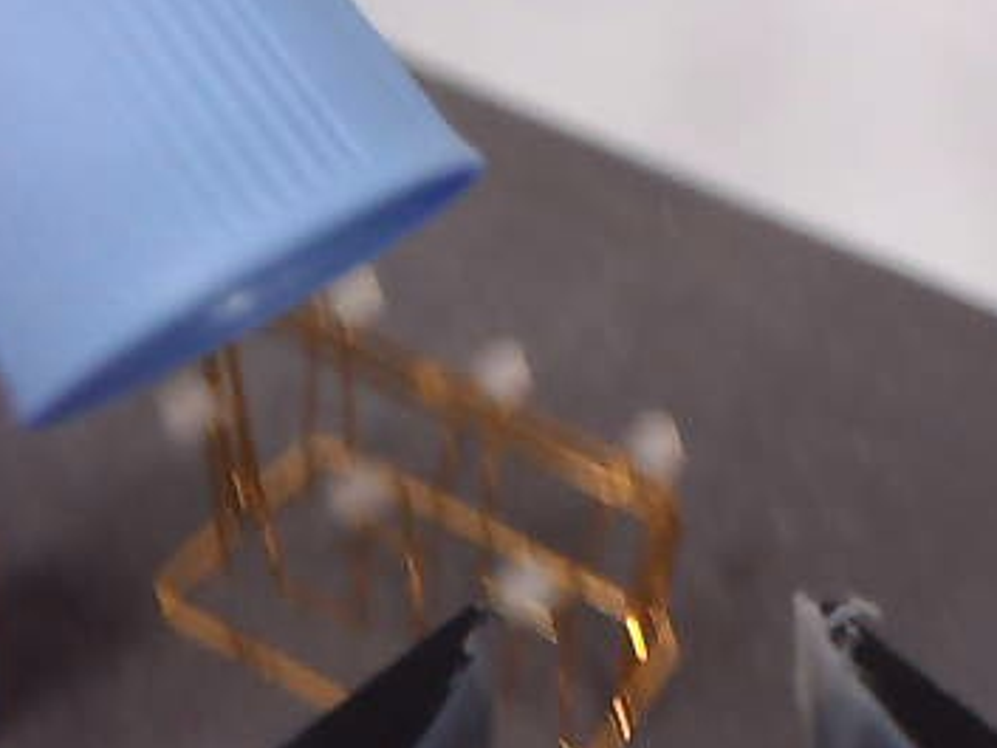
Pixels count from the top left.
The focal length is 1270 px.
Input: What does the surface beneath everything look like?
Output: Plain dark grey surface
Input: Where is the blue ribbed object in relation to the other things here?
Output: It is open end down over one end of the gold-coloured wire rack with white tips.
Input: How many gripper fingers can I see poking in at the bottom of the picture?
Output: There are two gripper fingers.
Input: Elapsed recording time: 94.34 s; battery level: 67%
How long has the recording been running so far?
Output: The recording has been running for 94.34 s.
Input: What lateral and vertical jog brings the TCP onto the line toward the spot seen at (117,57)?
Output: Translate 0.091 m left and 0.047 m up.
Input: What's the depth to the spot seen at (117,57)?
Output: Close to 0.212 m.
